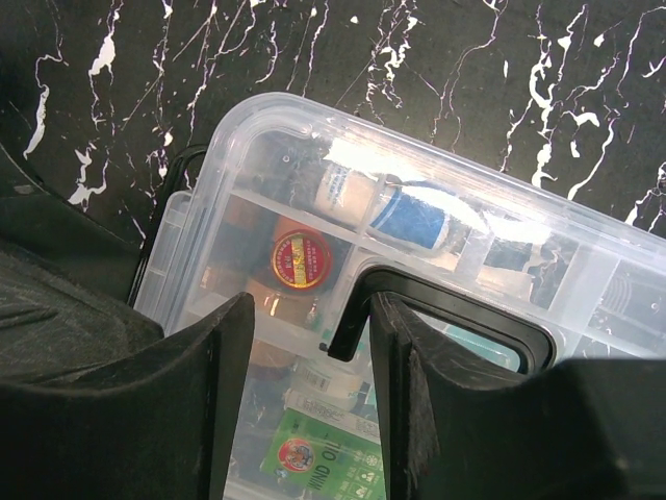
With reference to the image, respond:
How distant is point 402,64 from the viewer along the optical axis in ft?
0.865

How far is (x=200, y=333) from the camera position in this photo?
99mm

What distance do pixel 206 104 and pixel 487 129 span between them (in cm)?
18.7

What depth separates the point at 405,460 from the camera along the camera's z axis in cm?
8.5

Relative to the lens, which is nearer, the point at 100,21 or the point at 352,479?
the point at 352,479

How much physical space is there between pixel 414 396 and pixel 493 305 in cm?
8.5

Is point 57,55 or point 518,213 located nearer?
point 518,213

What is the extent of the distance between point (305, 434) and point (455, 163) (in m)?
0.121

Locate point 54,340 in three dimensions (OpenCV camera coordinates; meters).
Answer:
(-0.085, 0.026, 0.123)

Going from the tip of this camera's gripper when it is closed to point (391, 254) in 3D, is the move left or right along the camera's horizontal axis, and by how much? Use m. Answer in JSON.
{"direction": "right", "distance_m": 0.029}

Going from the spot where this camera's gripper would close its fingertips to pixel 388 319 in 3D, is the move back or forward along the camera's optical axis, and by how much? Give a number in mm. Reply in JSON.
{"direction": "back", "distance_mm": 38}

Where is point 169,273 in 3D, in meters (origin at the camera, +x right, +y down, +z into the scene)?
(-0.063, 0.007, 0.156)

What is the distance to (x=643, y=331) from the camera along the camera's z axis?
0.152 meters

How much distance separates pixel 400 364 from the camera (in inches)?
3.49

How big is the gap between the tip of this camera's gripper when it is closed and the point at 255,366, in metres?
0.037

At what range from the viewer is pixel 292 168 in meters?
0.147

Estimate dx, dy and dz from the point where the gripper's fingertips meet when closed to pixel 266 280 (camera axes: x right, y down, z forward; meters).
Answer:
(-0.017, -0.007, 0.004)

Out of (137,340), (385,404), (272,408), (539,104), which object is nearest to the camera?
(385,404)

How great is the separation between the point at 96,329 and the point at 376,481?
0.400 feet

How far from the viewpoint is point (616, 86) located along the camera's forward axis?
0.848 ft

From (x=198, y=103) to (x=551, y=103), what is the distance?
0.232 meters

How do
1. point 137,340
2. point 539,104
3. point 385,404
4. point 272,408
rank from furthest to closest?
point 539,104, point 272,408, point 137,340, point 385,404

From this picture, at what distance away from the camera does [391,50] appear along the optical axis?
26.3cm

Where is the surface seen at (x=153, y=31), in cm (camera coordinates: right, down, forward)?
(-12.0, -14.7, 26.9)

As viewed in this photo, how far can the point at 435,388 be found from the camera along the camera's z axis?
6.4 cm

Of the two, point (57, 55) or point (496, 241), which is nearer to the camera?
point (496, 241)
